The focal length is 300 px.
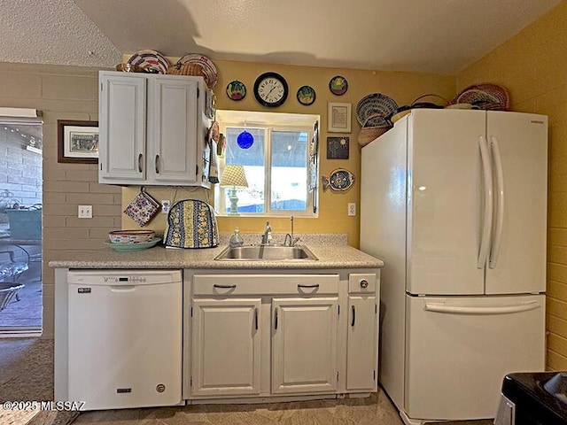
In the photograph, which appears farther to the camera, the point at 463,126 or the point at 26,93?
the point at 26,93

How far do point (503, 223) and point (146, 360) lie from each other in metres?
2.07

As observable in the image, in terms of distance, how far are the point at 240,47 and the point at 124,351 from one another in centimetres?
212

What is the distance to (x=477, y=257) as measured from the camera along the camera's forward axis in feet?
5.22

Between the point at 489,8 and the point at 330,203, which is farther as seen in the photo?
the point at 330,203

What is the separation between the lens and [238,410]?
173cm

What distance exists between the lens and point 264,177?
106 inches

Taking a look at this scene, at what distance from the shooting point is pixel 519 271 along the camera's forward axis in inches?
63.7

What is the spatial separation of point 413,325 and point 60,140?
3.10 metres

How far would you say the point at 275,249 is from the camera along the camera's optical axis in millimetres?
2348

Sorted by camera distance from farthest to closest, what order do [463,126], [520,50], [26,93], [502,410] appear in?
[26,93] → [520,50] → [463,126] → [502,410]

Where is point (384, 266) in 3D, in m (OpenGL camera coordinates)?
(0.65, -0.35, -1.90)

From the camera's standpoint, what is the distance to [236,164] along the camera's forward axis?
2.67m

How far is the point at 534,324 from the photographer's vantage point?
1.64 meters

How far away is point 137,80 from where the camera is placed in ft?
6.46

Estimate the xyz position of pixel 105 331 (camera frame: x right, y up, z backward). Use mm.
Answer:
(-960, -644, -1605)

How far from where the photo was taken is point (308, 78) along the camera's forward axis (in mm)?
2439

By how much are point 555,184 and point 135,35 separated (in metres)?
2.81

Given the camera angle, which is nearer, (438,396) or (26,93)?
(438,396)

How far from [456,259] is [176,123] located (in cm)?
190

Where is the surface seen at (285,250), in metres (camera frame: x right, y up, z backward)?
(0.02, -0.30, -2.34)

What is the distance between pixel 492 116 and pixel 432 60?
1020mm

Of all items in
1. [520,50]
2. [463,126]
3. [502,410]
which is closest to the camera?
[502,410]
